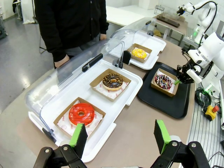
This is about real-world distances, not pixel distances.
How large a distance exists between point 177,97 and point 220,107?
21.29 inches

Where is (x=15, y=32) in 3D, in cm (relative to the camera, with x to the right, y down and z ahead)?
(-282.9, -156.6, 269.5)

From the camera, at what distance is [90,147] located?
15.11 inches

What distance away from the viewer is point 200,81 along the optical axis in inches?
17.58

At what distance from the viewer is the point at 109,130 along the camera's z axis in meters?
0.42

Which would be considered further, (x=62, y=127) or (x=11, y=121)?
(x=11, y=121)

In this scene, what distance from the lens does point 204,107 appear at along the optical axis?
0.72m

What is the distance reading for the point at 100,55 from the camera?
38.5cm

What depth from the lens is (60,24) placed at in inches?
21.53

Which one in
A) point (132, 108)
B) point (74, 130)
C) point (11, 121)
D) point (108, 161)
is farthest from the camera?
point (11, 121)

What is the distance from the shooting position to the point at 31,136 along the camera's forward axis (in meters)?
0.38

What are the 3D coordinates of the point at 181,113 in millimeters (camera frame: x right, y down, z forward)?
(320, 129, 517)

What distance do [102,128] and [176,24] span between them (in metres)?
2.03

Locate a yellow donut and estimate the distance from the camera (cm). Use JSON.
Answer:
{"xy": [139, 53], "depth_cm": 73.3}

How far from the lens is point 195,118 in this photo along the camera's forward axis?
2.193 ft

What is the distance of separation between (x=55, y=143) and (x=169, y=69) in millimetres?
712

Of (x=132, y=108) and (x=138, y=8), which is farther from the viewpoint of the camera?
(x=138, y=8)

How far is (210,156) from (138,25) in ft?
2.97
